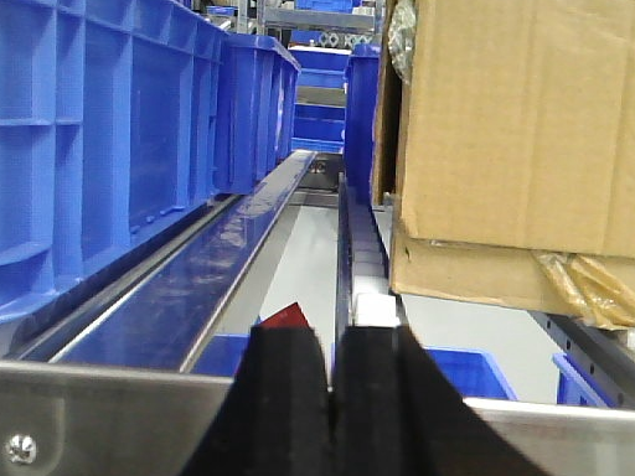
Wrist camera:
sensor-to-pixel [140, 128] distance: 39.3 centimetres
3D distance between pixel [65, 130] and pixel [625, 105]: 26.8 centimetres
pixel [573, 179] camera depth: 31.0 centimetres
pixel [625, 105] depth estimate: 29.8 centimetres
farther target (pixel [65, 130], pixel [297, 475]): Pixel [65, 130]
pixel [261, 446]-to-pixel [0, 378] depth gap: 11.5 centimetres
